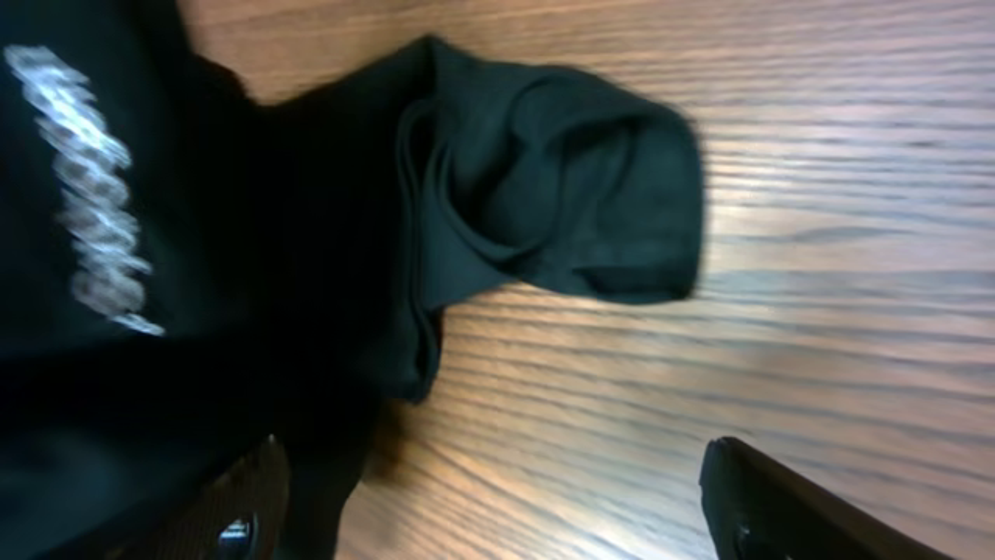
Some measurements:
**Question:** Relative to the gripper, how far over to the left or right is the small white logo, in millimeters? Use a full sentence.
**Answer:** The lateral move that lines the hand up with the small white logo is 101 millimeters left.

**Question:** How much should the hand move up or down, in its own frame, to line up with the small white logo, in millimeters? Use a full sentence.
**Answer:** Seen from the wrist camera, the small white logo sits off the gripper axis vertically, at 47 millimeters up.

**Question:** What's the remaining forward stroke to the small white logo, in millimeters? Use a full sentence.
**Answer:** Moving straight along its axis, the tool tip reaches the level of the small white logo after 56 millimeters.

